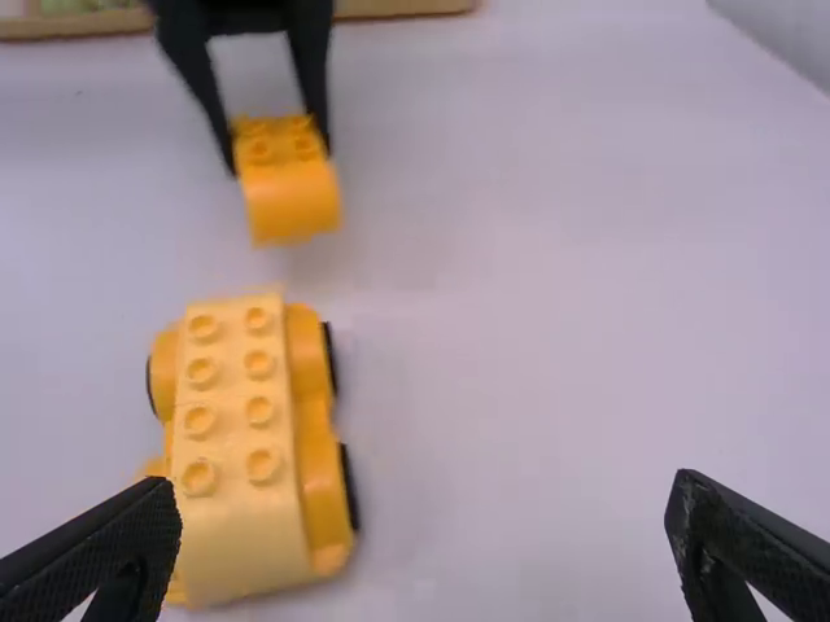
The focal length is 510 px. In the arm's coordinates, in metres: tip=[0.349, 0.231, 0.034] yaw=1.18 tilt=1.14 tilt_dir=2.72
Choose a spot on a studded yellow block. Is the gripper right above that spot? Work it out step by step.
Studded yellow block: pixel (283, 167)
Spot straight below the gripper: (406, 589)
Gap right in the picture: about -0.048 m
Gap up in the picture: about 0.123 m
Picture right, in the arm's axes = (cos(yaw), sin(yaw)) = (cos(1.18), sin(1.18)) = (0.381, 0.925)
Picture up, in the arm's axes = (-sin(yaw), cos(yaw)) = (-0.925, 0.381)
Move = gap right * picture right + gap up * picture up = -0.048 * (0.381, 0.925) + 0.123 * (-0.925, 0.381) = (-0.132, 0.002) m
Target = tip + move = (0.349, 0.231) + (-0.132, 0.002) = (0.217, 0.233) m
Length of the move = sqrt((-0.132)^2 + 0.002^2) = 0.132 m
Lined up (within 0.02 m)? 0.132 >= 0.02, so no
